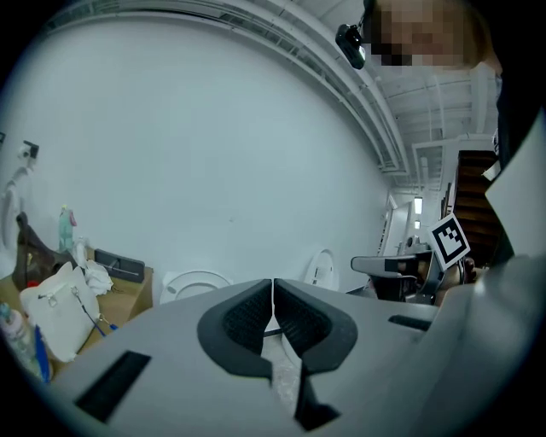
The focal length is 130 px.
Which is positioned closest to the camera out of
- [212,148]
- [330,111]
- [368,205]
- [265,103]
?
[212,148]

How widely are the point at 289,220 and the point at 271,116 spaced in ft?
2.85

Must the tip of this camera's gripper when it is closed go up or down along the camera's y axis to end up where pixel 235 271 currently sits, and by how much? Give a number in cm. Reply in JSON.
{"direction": "down", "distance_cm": 33.2}

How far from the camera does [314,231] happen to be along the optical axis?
1.20 m

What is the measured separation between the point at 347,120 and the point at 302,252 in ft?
6.31

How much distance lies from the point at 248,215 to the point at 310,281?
837 millimetres

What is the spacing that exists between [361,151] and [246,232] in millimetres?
2083

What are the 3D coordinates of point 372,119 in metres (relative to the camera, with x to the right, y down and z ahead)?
(1.267, -1.255, 1.178)

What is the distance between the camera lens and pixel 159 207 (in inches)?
23.51

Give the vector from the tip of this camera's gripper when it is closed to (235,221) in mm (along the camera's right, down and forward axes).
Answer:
(-261, -26, 712)

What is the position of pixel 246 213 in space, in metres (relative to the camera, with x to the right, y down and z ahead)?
(-0.186, -0.024, 0.855)

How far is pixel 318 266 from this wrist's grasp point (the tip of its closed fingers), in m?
1.23

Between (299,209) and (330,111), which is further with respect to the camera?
(330,111)

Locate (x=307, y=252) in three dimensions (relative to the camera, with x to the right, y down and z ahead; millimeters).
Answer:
(319, 331, 1175)

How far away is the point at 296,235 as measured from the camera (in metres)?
1.09

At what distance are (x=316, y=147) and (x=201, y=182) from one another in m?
1.09

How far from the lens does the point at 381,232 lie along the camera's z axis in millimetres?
2382

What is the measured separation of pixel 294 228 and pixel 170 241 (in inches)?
35.55

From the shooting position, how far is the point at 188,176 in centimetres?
66.2

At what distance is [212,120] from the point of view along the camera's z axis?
68.6cm

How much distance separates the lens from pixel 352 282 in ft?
5.93

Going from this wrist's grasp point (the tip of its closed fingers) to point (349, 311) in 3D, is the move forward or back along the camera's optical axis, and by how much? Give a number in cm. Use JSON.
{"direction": "back", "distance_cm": 6.1}

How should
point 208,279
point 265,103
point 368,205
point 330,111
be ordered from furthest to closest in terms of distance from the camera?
point 368,205 → point 330,111 → point 265,103 → point 208,279

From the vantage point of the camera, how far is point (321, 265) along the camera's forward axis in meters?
1.20

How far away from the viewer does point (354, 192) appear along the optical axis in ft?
5.13

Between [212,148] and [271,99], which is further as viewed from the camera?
[271,99]

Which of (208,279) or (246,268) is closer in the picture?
(208,279)
